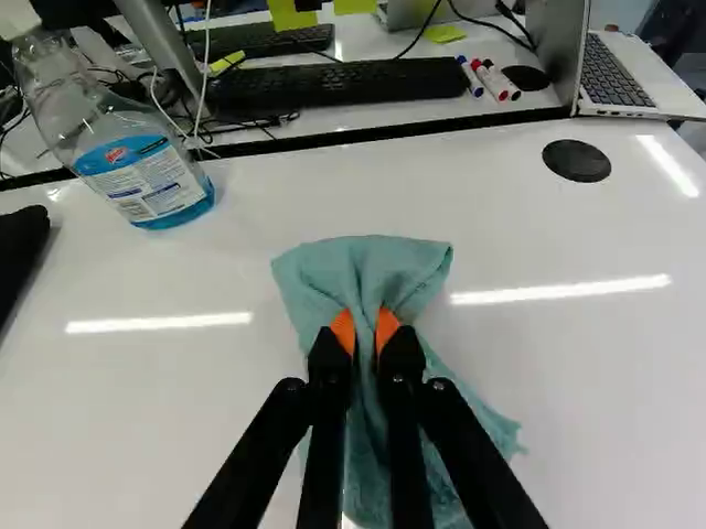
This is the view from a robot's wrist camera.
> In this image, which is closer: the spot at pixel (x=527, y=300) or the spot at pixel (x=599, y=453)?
the spot at pixel (x=599, y=453)
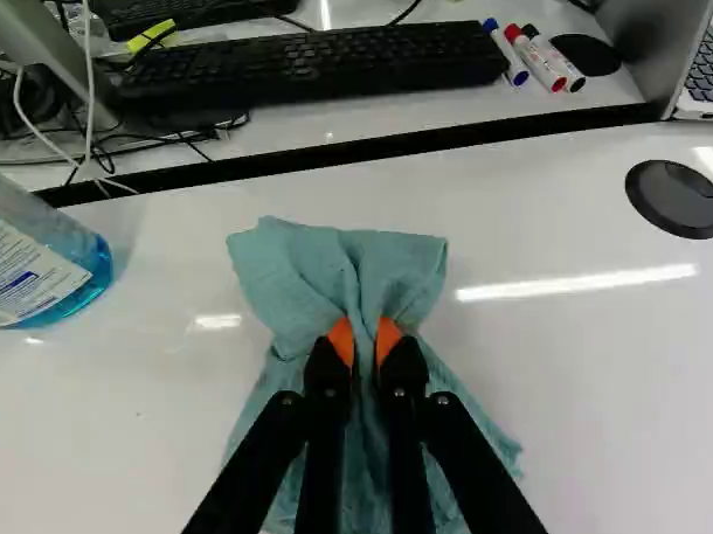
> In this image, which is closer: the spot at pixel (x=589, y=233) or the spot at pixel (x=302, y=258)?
the spot at pixel (x=302, y=258)
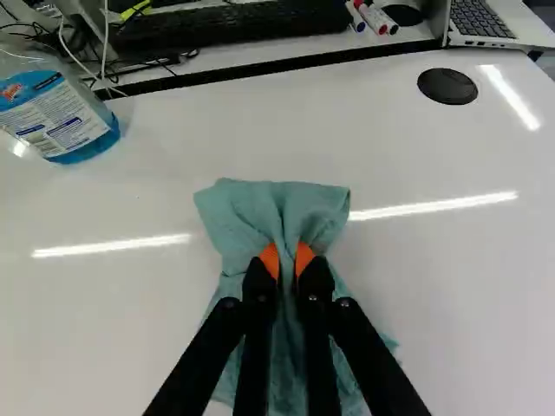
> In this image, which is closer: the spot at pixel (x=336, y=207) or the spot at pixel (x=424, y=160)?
the spot at pixel (x=336, y=207)
